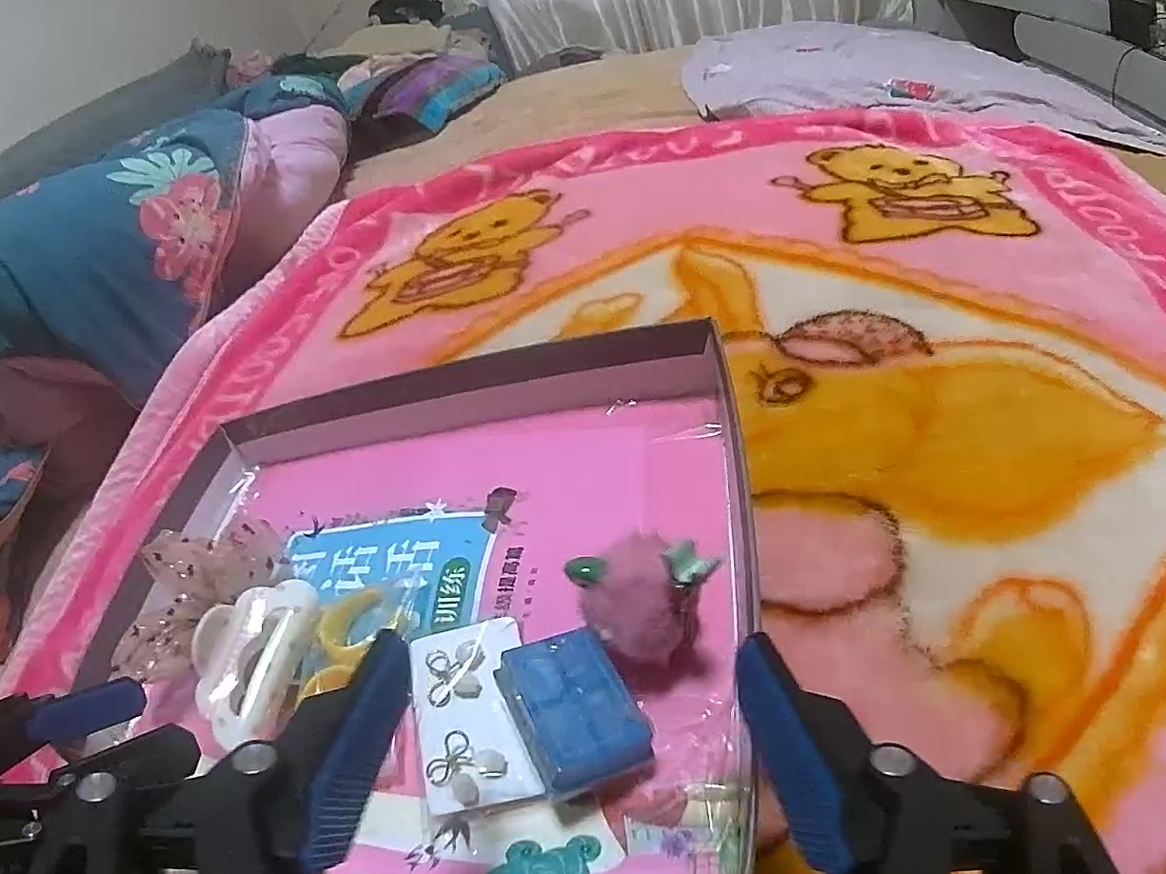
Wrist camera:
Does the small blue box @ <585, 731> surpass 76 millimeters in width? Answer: no
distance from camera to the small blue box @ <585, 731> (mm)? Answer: around 144 millimeters
